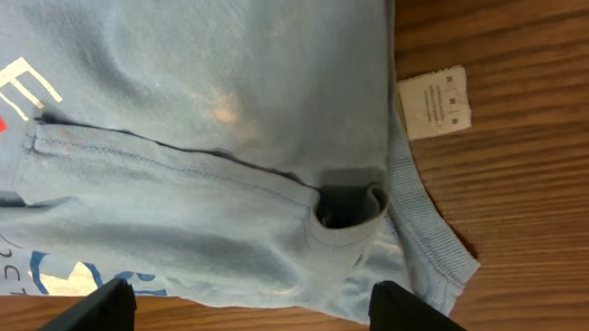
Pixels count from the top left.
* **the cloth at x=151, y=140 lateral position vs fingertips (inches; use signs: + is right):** -1.8
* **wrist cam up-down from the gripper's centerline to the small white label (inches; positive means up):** +1.6
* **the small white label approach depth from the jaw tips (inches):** 2.5
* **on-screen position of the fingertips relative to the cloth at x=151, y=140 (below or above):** below
